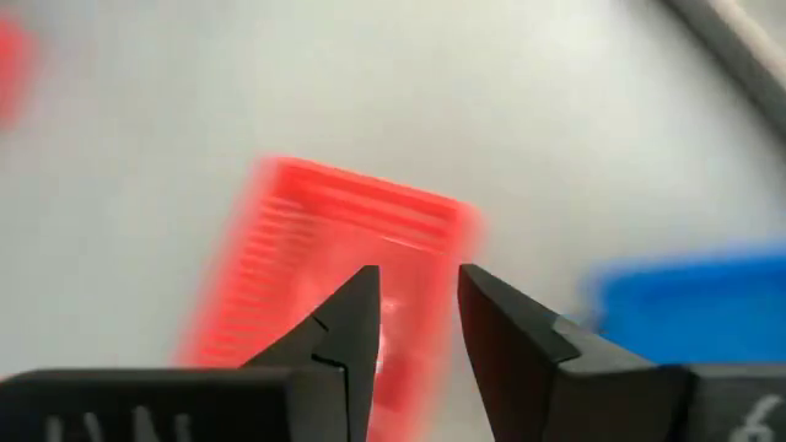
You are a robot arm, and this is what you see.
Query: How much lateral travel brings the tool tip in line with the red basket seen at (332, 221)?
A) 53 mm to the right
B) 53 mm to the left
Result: B) 53 mm to the left
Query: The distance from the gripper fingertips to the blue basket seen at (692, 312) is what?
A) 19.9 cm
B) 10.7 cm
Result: A) 19.9 cm
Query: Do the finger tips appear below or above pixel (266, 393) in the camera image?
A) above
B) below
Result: A) above
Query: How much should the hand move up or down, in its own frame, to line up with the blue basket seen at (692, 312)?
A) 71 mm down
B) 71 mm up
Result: A) 71 mm down
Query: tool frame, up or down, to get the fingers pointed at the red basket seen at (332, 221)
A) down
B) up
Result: A) down
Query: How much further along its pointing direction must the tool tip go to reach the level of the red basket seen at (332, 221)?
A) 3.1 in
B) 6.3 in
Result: B) 6.3 in
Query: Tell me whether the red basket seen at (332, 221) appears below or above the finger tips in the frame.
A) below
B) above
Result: B) above
